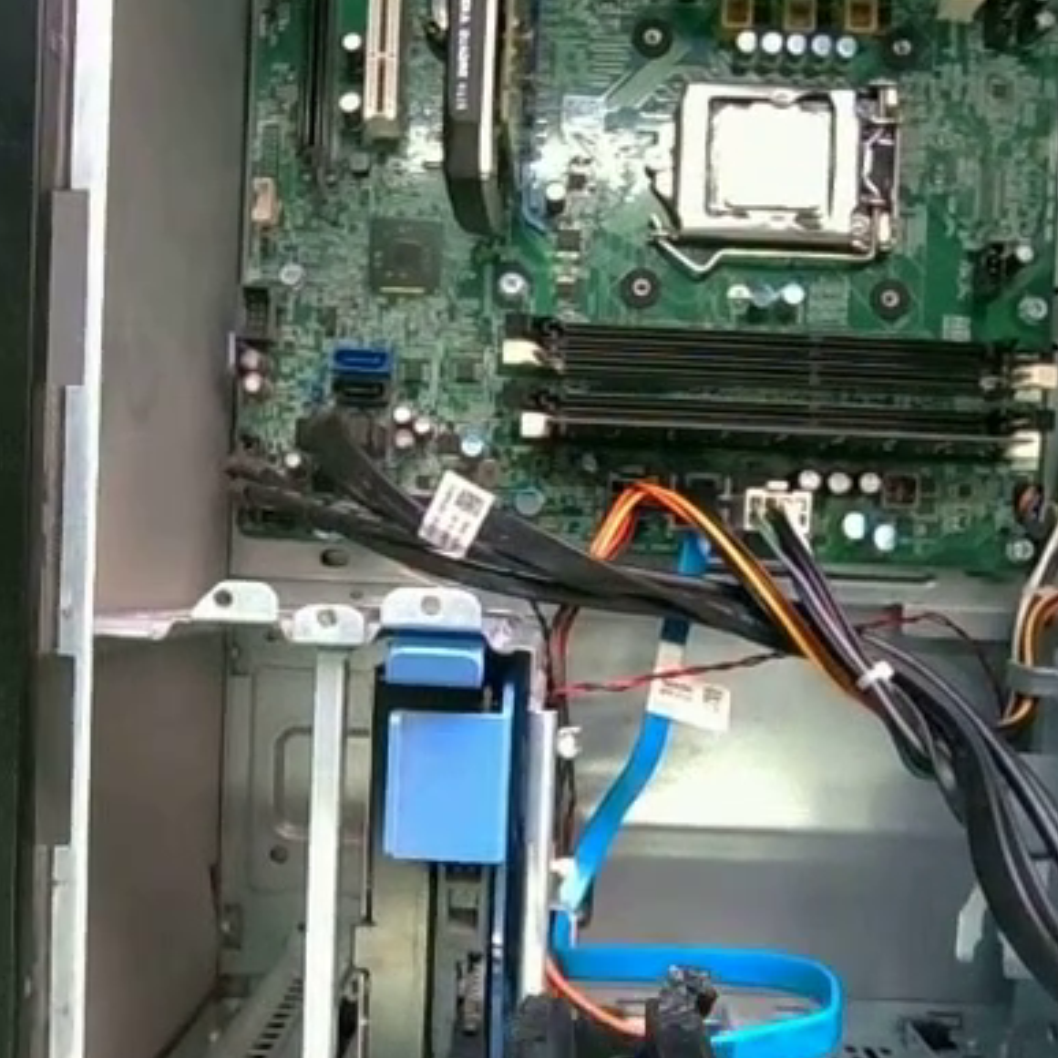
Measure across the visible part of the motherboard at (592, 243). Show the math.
Actual size ~ 24.3 cm
Endpoints: (244, 228), (1055, 263)
Size in the image = sqrt((1055 - 244)**2 + (263 - 228)**2) = 812 px
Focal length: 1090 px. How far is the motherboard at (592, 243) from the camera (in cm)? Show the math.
Distance from the camera = focal length * actual size / size in the image = 1090 * 24.3 / 812 = 32.6 cm
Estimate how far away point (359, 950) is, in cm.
19.5
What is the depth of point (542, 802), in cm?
20.1
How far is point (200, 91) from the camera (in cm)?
28.8
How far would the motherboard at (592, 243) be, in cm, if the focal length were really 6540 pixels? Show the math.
Distance from the camera = focal length * actual size / size in the image = 6540 * 24.3 / 812 = 195.7 cm
